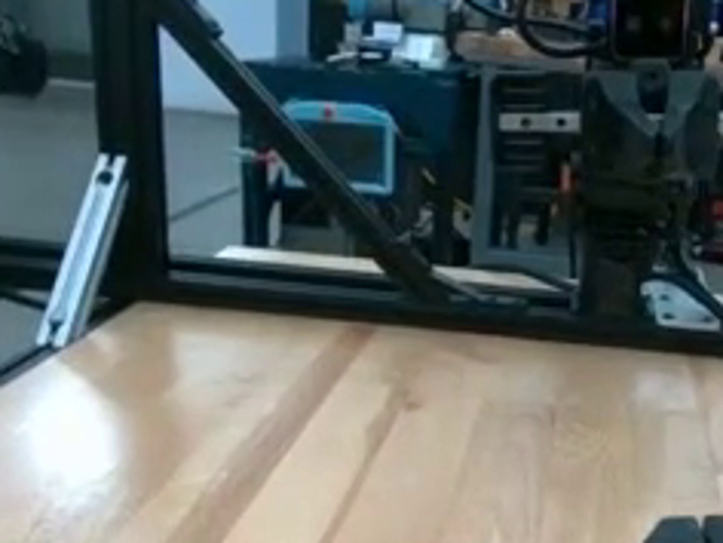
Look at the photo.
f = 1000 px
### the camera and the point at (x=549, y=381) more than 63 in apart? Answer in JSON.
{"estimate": false}

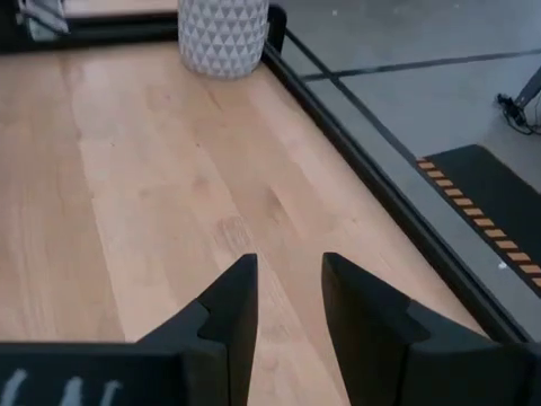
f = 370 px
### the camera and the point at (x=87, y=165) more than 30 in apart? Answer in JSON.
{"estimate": false}

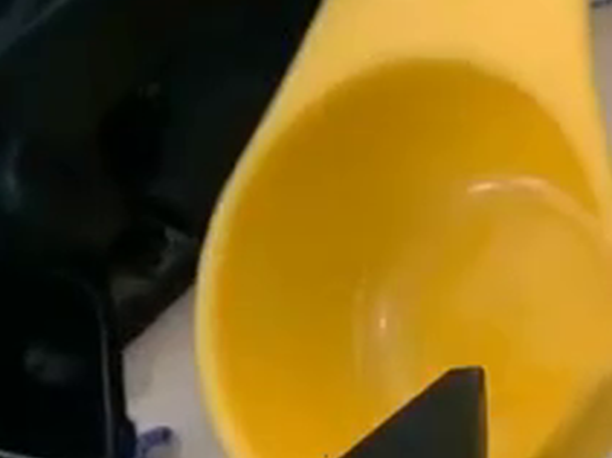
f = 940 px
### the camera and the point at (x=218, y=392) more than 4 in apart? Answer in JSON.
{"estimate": true}

